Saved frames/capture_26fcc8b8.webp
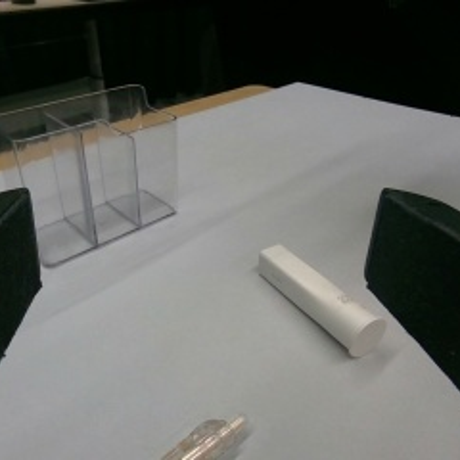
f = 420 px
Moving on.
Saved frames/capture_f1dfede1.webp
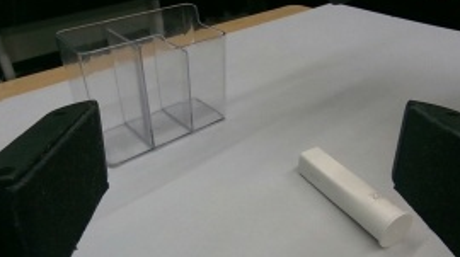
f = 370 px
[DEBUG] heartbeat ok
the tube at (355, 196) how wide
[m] Width-wise, the tube at (355, 196) comes in at 0.026 m.
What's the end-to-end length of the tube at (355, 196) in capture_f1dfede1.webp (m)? The true length of the tube at (355, 196) in capture_f1dfede1.webp, not its pixel size, is 0.091 m.
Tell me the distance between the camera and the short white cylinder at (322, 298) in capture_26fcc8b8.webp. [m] The distance between the lens and the short white cylinder at (322, 298) in capture_26fcc8b8.webp is 0.249 m.
